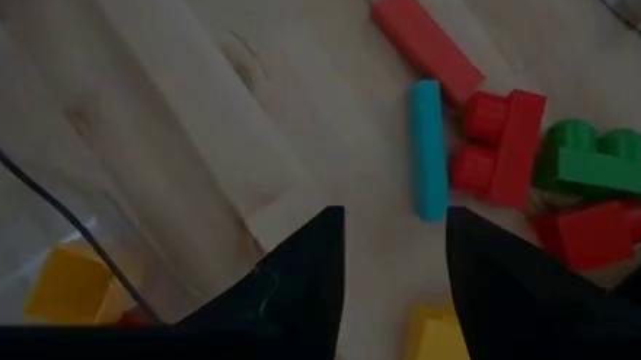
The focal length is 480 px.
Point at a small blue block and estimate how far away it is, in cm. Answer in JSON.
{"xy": [426, 105], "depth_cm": 26.2}
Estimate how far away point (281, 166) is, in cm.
27.5
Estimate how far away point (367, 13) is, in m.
0.29
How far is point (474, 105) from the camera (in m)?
0.27
